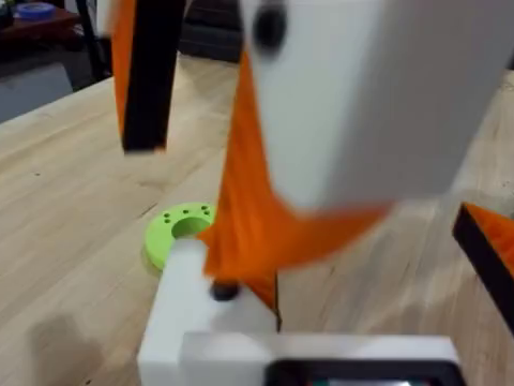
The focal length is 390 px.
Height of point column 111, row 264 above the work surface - 0 cm
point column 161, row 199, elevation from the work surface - 0 cm
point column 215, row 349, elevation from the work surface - 19 cm
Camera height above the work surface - 29 cm
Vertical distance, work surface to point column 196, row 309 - 18 cm
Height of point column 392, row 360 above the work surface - 20 cm
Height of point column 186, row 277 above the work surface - 18 cm
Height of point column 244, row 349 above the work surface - 20 cm
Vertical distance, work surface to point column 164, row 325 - 18 cm
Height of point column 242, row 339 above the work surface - 20 cm
